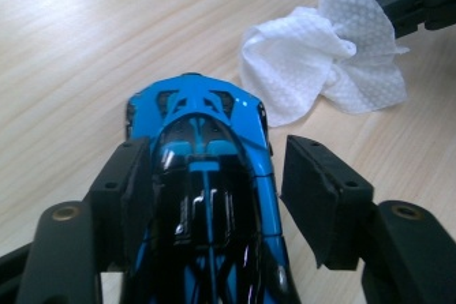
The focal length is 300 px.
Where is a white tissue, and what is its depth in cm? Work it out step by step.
Location: (322, 51)
Edge pixels: (293, 13), (350, 112)
Apparent size = sqrt((350 - 293)**2 + (112 - 13)**2) = 114 px
Physical size ~ 6.7 cm
Distance from the camera = focal length * physical size / apparent size = 300 * 6.7 / 114 = 17.6 cm
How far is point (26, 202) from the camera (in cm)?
13.8
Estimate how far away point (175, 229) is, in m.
0.094
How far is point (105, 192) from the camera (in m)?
0.072
